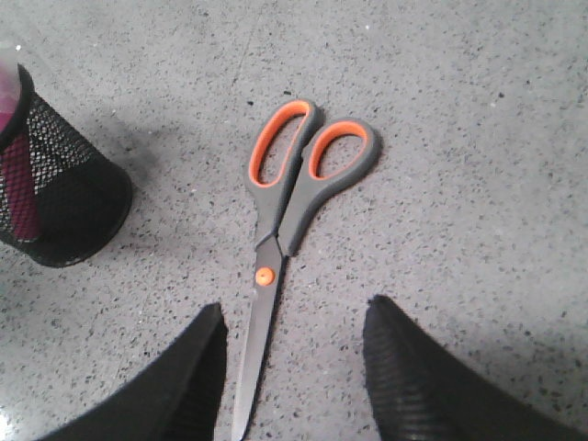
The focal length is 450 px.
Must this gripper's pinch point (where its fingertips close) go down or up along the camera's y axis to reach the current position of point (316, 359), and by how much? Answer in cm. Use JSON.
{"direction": "down", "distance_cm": 4.0}

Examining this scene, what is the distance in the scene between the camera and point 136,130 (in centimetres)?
33.6

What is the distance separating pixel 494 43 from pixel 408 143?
0.298 ft

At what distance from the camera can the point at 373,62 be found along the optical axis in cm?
30.7

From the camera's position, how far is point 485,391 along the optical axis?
2.82 inches

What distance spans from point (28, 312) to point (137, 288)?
74mm

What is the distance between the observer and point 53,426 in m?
0.237

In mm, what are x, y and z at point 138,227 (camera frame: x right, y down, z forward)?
(-102, 10, 288)

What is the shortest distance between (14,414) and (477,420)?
0.882ft

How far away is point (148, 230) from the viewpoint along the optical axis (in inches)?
11.21

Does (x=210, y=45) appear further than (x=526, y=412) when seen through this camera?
Yes

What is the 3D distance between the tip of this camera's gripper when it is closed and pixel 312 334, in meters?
0.111

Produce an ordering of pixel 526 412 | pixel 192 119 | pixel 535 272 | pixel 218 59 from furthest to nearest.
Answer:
pixel 218 59
pixel 192 119
pixel 535 272
pixel 526 412

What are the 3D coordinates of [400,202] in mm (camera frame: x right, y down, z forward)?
(56, -5, 247)

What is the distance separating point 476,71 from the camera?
0.278 m

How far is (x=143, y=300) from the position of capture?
26.0 cm

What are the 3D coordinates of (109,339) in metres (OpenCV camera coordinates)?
(-0.105, 0.072, 0.253)

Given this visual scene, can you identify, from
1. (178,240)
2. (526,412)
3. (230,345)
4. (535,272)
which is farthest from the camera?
(178,240)

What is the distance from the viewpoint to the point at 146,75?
0.367 meters

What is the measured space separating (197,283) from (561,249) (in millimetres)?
187

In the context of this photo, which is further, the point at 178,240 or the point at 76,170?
the point at 178,240

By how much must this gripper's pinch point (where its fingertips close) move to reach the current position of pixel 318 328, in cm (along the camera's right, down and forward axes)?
(1.0, 2.7, 10.7)

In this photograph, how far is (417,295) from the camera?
219 millimetres

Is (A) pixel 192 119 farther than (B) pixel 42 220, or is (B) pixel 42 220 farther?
(A) pixel 192 119

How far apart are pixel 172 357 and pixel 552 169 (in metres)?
0.219

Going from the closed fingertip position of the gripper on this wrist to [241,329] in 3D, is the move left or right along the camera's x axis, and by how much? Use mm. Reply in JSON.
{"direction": "left", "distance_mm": 30}

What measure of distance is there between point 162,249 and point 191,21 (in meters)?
0.219
